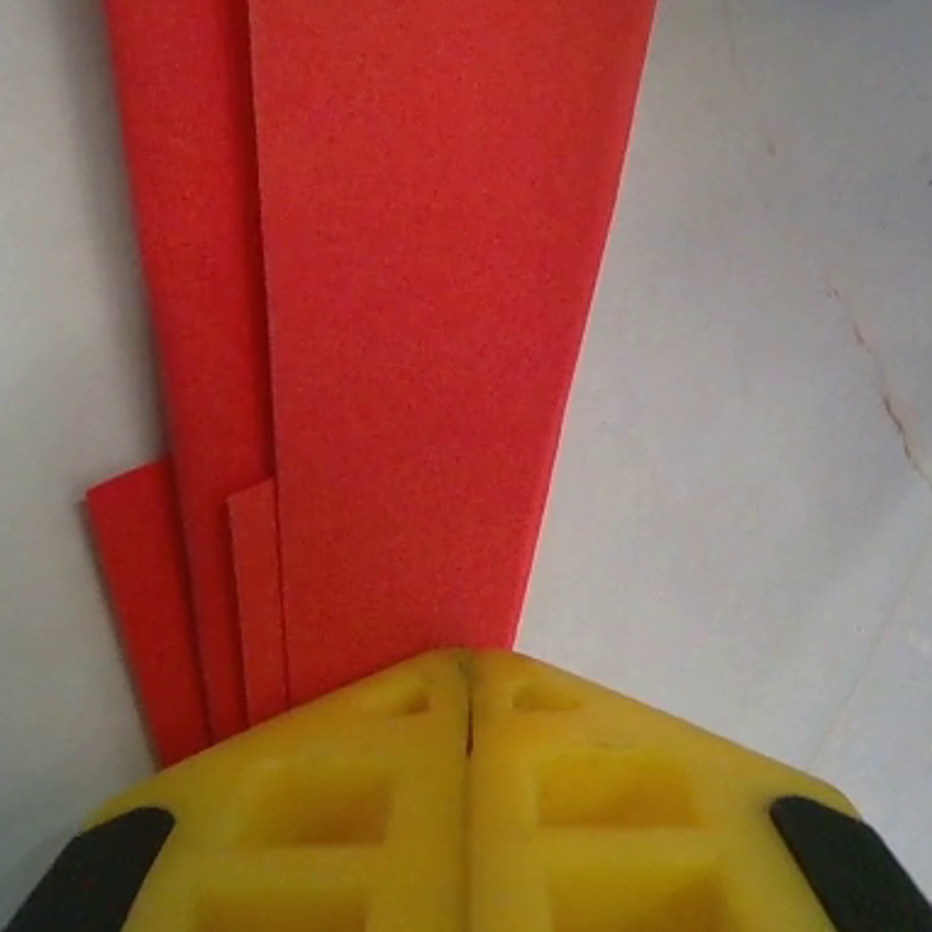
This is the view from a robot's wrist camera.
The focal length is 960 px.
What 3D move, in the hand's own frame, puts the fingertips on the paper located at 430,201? left: 0.2 in / up: 1.8 in / forward: 0.5 in
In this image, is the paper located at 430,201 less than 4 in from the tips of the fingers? yes
